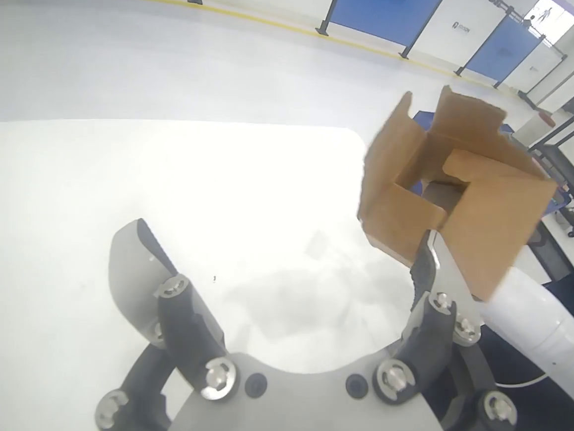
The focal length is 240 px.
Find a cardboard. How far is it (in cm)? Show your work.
Pixel: (486, 196)
Endpoints: (373, 140), (531, 233)
Size in the image = √((531 - 373)² + (233 - 140)²) = 183 px
Physical size ≈ 10.1 cm
Depth = focal length × physical size / size in the image = 240 × 10.1 / 183 = 13.2 cm
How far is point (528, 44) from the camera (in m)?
3.71
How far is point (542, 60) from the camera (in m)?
4.01
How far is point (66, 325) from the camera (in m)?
0.30
